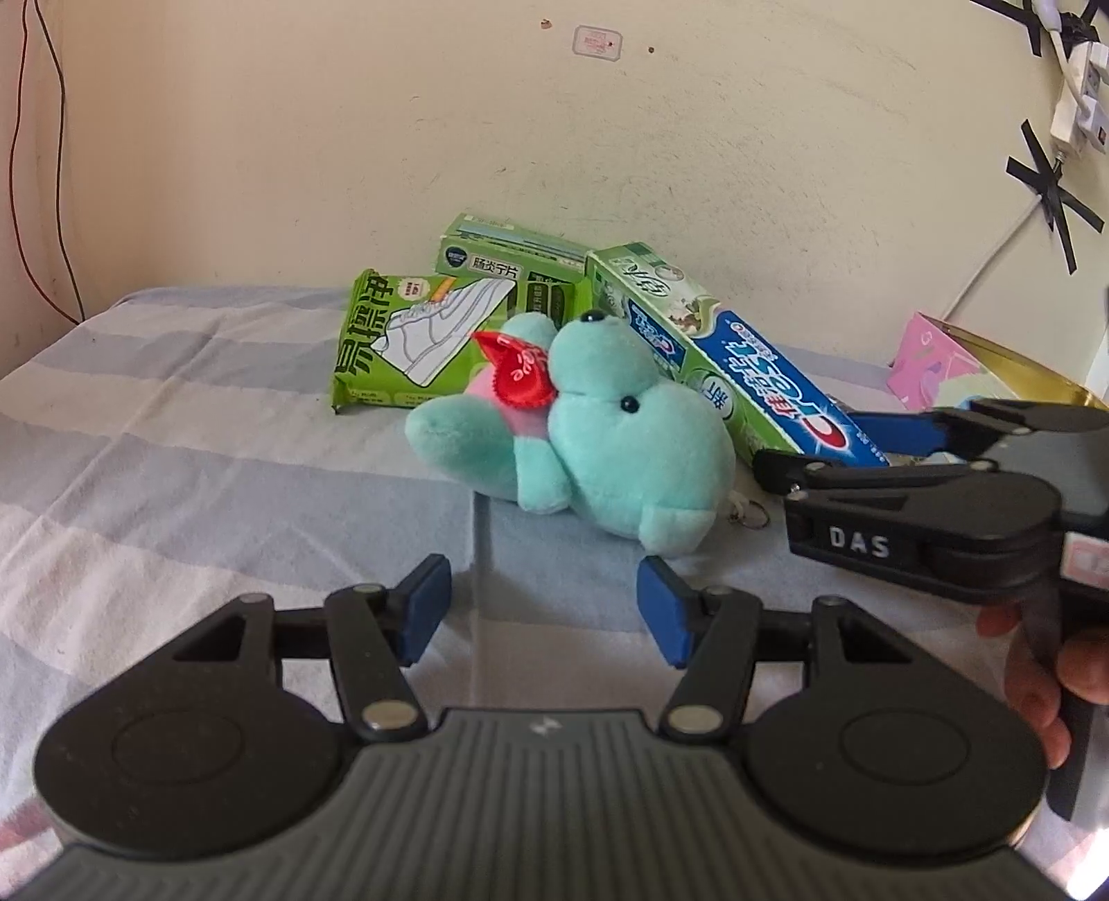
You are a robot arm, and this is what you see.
**Question:** Is a finger opening of 3cm too small for the teal plush toy? (Y/N)
**Answer:** Y.

**Question:** The green carton at [475, 245] is where the teal plush toy needs to go. Does it have to move closer to the camera or farther from the camera?
**Answer:** Farther.

**Question:** From the camera's view, does the green wipes pack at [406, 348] sit to the right or to the left of the teal plush toy?
**Answer:** Left.

**Question:** would the green wipes pack travel farther from the camera or closer to it on its way to the teal plush toy?
**Answer:** Closer.

**Question:** To land on the green carton at [475, 245], should the teal plush toy move up or down on screen?
**Answer:** Up.

